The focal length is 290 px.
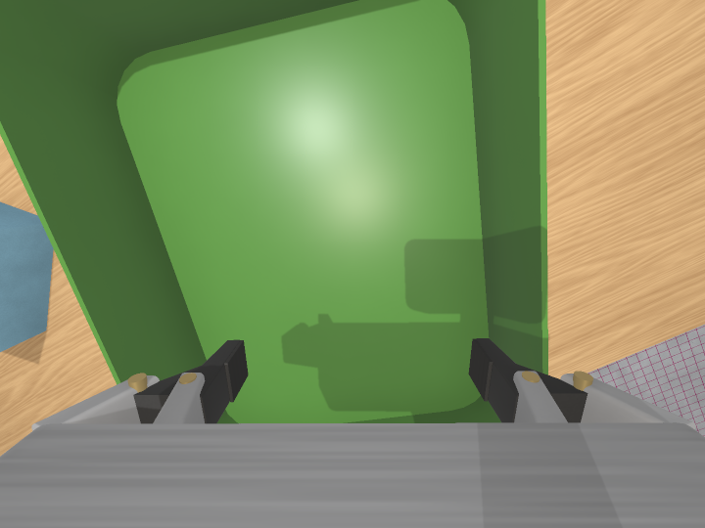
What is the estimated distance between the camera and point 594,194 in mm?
199

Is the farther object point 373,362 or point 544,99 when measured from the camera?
point 373,362

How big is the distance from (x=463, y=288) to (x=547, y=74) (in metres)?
0.146

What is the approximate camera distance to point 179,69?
18.7 centimetres

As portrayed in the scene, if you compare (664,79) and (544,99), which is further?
(664,79)

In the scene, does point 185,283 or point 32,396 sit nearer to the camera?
point 185,283

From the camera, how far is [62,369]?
25.8 cm

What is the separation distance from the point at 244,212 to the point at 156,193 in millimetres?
64

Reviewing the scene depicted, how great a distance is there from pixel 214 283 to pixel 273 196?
0.272ft

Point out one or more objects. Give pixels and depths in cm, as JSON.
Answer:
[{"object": "bin", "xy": [293, 191], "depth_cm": 20.4}]

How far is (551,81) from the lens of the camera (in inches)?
7.18

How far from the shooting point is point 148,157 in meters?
0.202

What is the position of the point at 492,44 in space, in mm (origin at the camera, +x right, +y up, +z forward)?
(71, 112, 149)

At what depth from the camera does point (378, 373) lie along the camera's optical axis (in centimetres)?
24.2

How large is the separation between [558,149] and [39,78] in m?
0.297

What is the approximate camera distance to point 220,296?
0.229 meters

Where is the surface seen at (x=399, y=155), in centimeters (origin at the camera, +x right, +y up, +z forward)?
(3.2, 7.2, 19.5)

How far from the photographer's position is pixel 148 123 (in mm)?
196
